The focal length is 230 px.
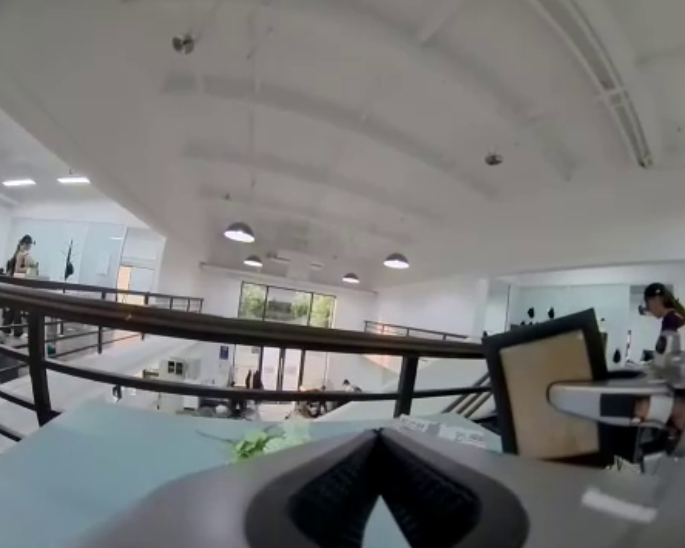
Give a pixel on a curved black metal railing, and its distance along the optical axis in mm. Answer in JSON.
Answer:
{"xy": [403, 385], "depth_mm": 803}

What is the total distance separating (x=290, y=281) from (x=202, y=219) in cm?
288.1

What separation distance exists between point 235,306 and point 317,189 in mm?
3943

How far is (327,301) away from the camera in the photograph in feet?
22.634

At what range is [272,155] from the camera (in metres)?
3.819

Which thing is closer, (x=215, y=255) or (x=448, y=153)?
(x=448, y=153)

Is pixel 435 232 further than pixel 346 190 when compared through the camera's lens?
Yes

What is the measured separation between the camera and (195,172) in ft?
13.422

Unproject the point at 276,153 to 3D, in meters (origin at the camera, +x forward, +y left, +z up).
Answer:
(3.775, 1.108, 2.025)

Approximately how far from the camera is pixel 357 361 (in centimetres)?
605.9

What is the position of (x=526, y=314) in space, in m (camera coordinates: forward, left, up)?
(4.468, -4.367, -0.813)

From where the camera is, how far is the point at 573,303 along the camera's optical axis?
3450 millimetres

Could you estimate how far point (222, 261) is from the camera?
637.9cm

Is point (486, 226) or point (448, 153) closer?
point (448, 153)

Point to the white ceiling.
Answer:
(380, 94)

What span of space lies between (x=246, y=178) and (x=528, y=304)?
669.9 centimetres

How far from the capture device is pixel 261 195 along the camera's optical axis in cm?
482.8

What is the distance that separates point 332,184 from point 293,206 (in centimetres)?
117.1

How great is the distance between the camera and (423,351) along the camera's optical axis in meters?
0.819
